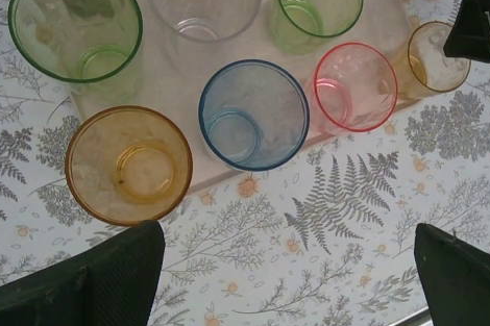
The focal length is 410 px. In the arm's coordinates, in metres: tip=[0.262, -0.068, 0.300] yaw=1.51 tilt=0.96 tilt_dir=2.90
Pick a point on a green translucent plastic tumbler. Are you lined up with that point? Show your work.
Green translucent plastic tumbler: at (319, 1)
Where the gripper would land if it went straight down: (222, 213)
Gap right in the image ≈ 0.102 m
Gap up in the image ≈ 0.232 m
Image right, in the arm's axes = (cos(yaw), sin(yaw)) = (cos(1.51), sin(1.51)) = (0.061, 0.998)
Image up, in the arm's axes = (-sin(yaw), cos(yaw)) = (-0.998, 0.061)
Move = gap right × image right + gap up × image up = 0.102 × (0.061, 0.998) + 0.232 × (-0.998, 0.061) = (-0.225, 0.116) m
New position = tip + move = (0.262, -0.068) + (-0.225, 0.116) = (0.037, 0.048) m
Distance to move = √((-0.225)² + 0.116²) = 0.253 m
Lined up (within 0.02 m)? 0.253 ≥ 0.02, so no
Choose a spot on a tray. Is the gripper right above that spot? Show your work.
Tray: at (170, 94)
Where the gripper would land if it went straight down: (222, 213)
Gap right in the image ≈ -0.055 m
Gap up in the image ≈ 0.124 m
Image right, in the arm's axes = (cos(yaw), sin(yaw)) = (cos(1.51), sin(1.51)) = (0.061, 0.998)
Image up, in the arm's axes = (-sin(yaw), cos(yaw)) = (-0.998, 0.061)
Move = gap right × image right + gap up × image up = -0.055 × (0.061, 0.998) + 0.124 × (-0.998, 0.061) = (-0.127, -0.047) m
New position = tip + move = (0.262, -0.068) + (-0.127, -0.047) = (0.135, -0.115) m
Distance to move = √((-0.127)² + (-0.047)²) = 0.135 m
Lined up (within 0.02 m)? 0.135 ≥ 0.02, so no
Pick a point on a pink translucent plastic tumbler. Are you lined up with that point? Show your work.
Pink translucent plastic tumbler: at (353, 90)
Where the gripper would land if it went straight down: (222, 213)
Gap right in the image ≈ 0.145 m
Gap up in the image ≈ 0.138 m
Image right, in the arm's axes = (cos(yaw), sin(yaw)) = (cos(1.51), sin(1.51)) = (0.061, 0.998)
Image up, in the arm's axes = (-sin(yaw), cos(yaw)) = (-0.998, 0.061)
Move = gap right × image right + gap up × image up = 0.145 × (0.061, 0.998) + 0.138 × (-0.998, 0.061) = (-0.129, 0.153) m
New position = tip + move = (0.262, -0.068) + (-0.129, 0.153) = (0.133, 0.085) m
Distance to move = √((-0.129)² + 0.153²) = 0.200 m
Lined up (within 0.02 m)? 0.200 ≥ 0.02, so no
